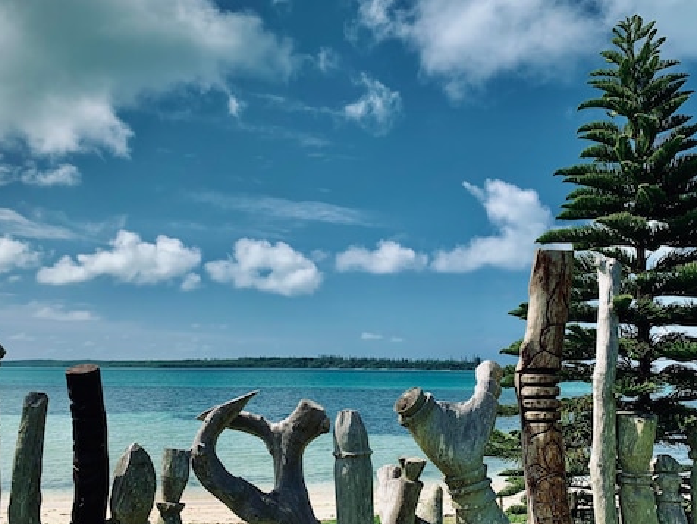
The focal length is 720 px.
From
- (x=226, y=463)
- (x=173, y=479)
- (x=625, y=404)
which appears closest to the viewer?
(x=173, y=479)

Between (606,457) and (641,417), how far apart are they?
1.07 feet

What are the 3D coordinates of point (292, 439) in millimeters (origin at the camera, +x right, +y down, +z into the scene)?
(-315, 998, 4050)

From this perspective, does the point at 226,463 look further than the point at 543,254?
Yes

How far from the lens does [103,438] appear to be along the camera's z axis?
4.01 meters

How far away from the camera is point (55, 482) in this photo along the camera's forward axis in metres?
23.8

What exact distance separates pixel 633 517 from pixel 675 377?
113 inches

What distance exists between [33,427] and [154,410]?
6104 centimetres

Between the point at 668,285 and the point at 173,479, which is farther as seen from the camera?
the point at 668,285

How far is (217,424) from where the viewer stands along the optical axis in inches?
150

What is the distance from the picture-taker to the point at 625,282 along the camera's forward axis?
7.05 metres

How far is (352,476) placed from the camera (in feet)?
12.9

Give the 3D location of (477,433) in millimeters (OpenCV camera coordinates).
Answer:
(719, 961, 4091)

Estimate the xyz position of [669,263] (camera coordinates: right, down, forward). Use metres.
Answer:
(3.16, 0.02, 7.32)

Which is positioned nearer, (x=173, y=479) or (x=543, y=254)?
(x=173, y=479)

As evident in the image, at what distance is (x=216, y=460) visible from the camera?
382 cm

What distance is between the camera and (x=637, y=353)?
696 centimetres

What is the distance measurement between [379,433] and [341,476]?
1627 inches

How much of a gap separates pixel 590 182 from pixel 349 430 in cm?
465

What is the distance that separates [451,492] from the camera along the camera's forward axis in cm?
413

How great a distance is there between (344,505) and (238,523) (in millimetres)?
13800

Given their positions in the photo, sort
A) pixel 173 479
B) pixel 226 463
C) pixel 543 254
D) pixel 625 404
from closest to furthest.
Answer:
pixel 173 479 < pixel 543 254 < pixel 625 404 < pixel 226 463

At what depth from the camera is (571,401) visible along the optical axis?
7293mm
